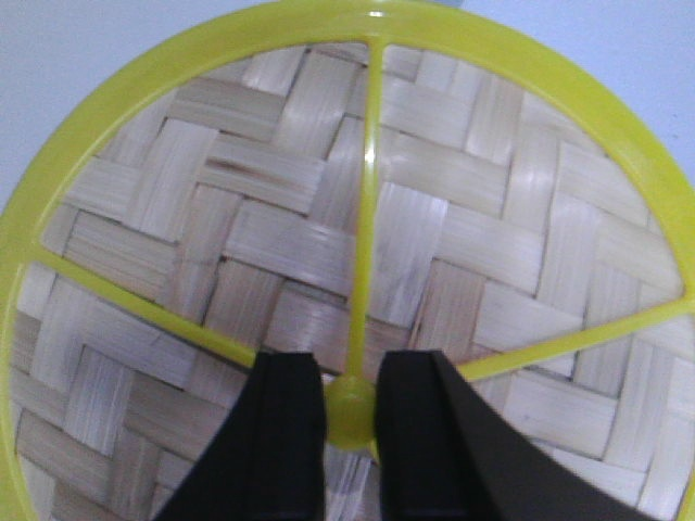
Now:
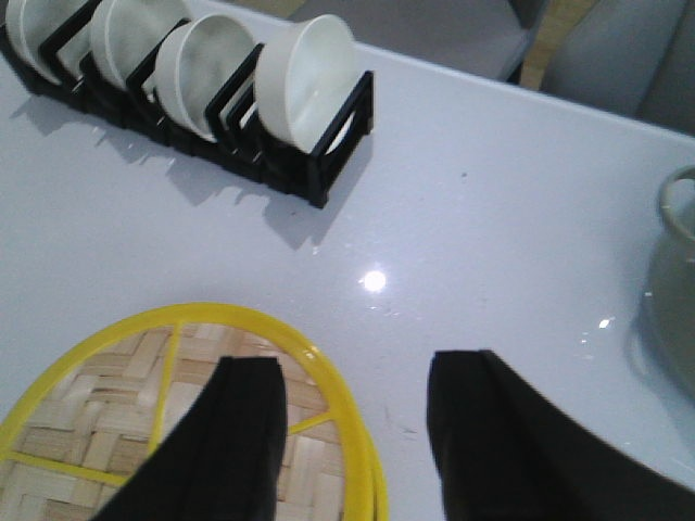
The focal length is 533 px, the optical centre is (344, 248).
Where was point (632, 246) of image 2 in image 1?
out of view
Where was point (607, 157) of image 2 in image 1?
out of view
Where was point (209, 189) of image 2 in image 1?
out of view
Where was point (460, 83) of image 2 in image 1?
out of view
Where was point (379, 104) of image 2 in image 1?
out of view
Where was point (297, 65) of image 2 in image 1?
out of view
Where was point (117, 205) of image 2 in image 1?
out of view
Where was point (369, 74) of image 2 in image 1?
out of view
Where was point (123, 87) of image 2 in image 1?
out of view
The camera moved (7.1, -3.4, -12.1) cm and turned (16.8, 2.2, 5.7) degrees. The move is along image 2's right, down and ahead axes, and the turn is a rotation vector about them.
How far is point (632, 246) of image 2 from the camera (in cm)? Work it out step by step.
In image 1: out of view, so can't triangulate
Estimated depth ≈ 50.3 cm
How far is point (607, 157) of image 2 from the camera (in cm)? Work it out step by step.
In image 1: out of view, so can't triangulate
Estimated depth ≈ 55.4 cm
